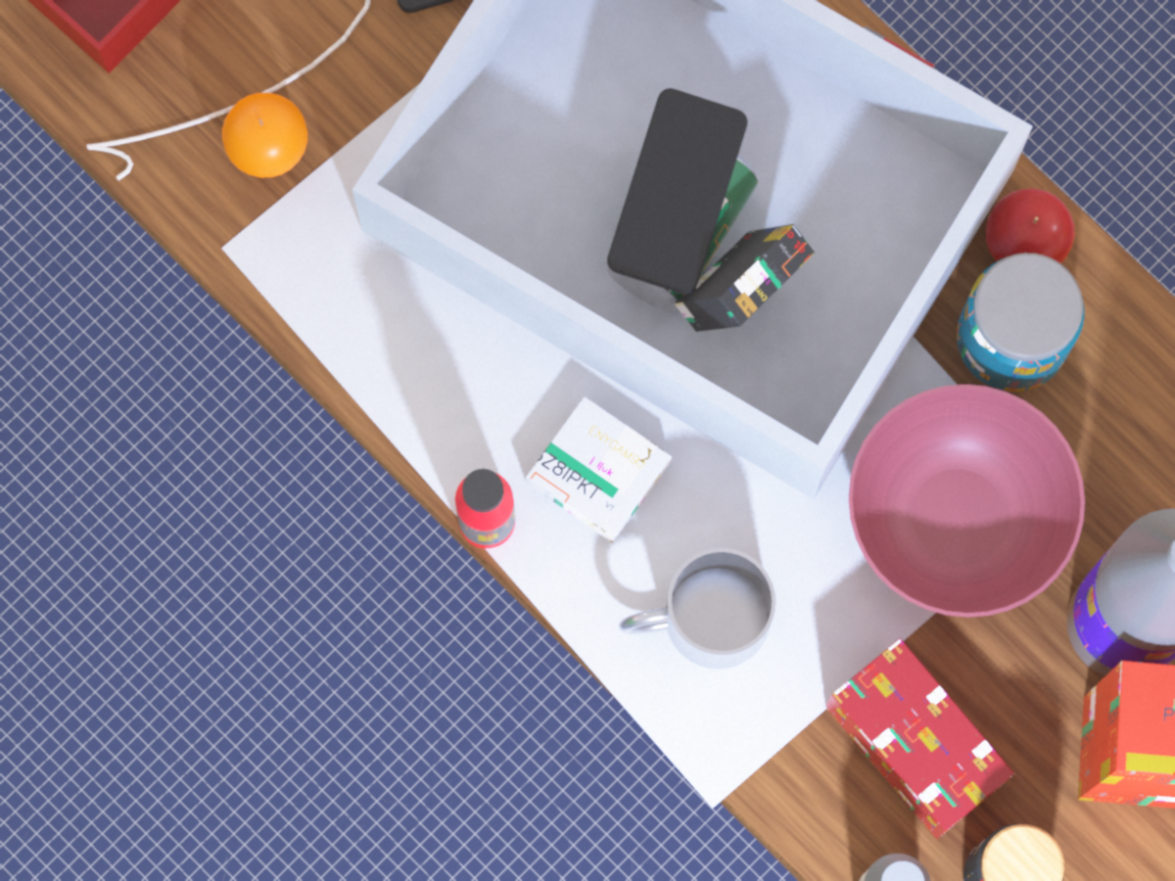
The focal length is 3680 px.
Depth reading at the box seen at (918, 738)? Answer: The box seen at (918, 738) sits about 2.66 m away.
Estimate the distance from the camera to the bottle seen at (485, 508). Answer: It's 2.63 m away.
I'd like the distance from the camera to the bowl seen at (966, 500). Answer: Its depth is about 2.76 m.
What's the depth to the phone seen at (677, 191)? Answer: 2.72 m.
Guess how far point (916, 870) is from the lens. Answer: Roughly 2.57 m.
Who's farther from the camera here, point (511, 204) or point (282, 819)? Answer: Point (282, 819).
